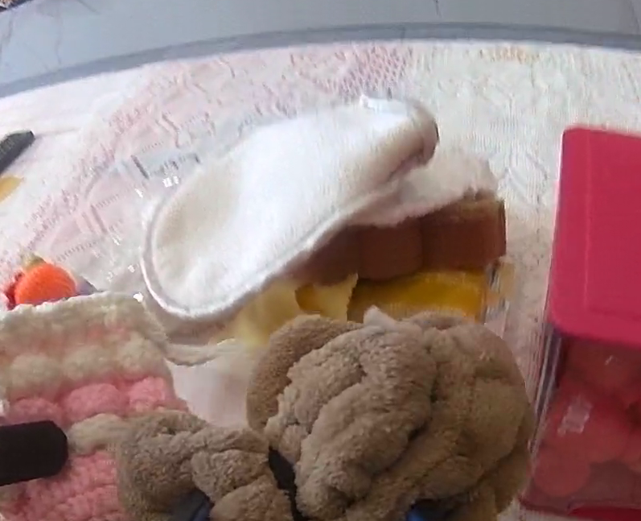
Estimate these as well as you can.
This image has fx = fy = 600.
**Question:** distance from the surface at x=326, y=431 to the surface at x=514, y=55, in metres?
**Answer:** Around 0.512m

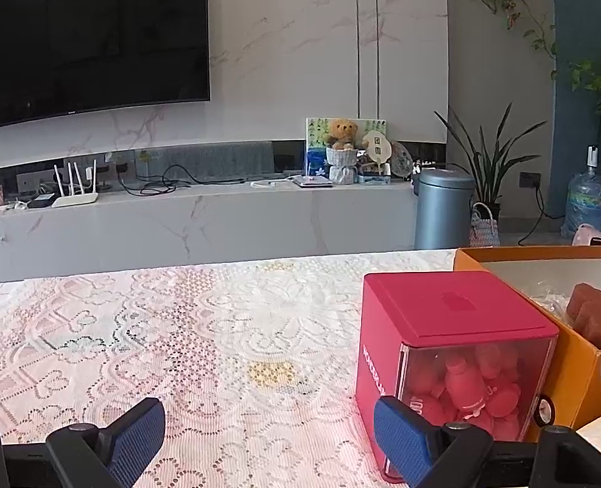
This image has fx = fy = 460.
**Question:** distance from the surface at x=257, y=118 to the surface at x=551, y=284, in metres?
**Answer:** Around 1.707m

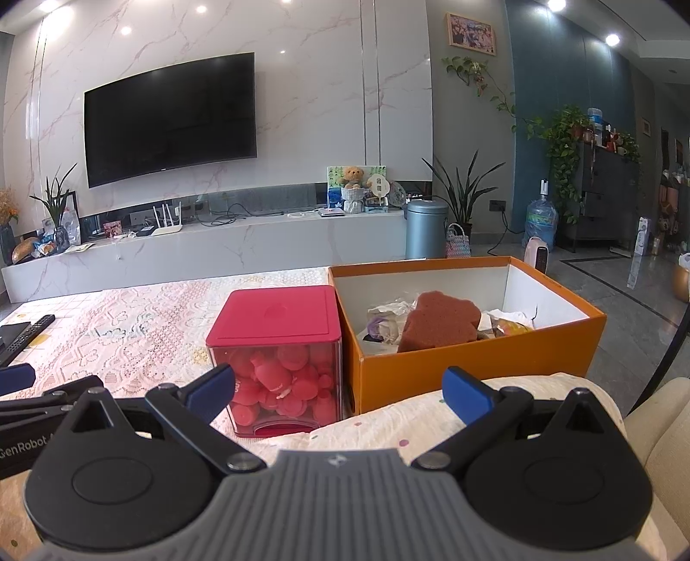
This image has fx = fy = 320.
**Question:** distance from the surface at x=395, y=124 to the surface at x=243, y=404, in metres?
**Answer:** Around 2.072m

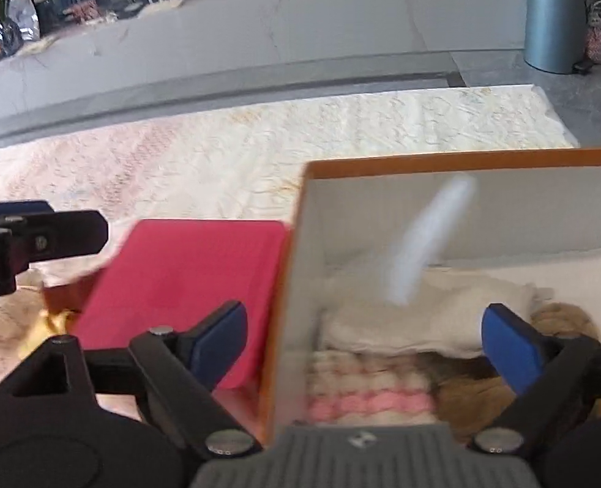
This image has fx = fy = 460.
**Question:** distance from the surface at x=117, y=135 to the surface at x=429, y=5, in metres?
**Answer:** Around 1.331m

